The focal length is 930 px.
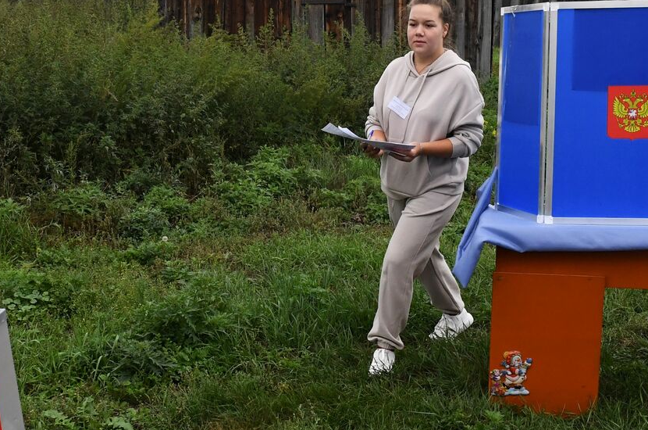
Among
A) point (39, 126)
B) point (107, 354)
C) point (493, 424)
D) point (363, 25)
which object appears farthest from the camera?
point (363, 25)

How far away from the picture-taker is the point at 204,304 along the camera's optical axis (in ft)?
17.6

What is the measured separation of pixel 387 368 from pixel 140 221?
10.9ft

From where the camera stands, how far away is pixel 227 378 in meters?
4.74

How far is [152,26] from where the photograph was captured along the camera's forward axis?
10.4 metres

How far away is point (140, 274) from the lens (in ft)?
21.1

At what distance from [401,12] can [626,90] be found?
951 cm

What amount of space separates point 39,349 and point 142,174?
330 centimetres

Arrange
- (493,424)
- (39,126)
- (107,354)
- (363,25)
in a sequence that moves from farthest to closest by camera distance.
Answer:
1. (363,25)
2. (39,126)
3. (107,354)
4. (493,424)

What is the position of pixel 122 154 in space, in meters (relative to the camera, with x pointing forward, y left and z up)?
(8.38, 1.83, 0.55)

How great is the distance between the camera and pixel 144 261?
22.4ft

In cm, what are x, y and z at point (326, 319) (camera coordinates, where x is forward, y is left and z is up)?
(537, -2, -61)

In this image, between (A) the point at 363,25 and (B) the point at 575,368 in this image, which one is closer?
(B) the point at 575,368

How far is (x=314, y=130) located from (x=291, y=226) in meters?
2.65

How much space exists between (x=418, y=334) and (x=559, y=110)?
1.79 meters

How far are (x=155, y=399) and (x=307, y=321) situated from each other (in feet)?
3.66

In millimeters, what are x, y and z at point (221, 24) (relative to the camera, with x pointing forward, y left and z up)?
(13328, 1466, 2704)

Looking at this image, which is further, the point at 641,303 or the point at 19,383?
the point at 641,303

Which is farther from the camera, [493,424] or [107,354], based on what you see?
[107,354]

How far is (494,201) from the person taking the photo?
460 centimetres

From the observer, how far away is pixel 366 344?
16.9 feet

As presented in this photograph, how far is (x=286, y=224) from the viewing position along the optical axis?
25.2ft

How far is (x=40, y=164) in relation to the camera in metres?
7.99
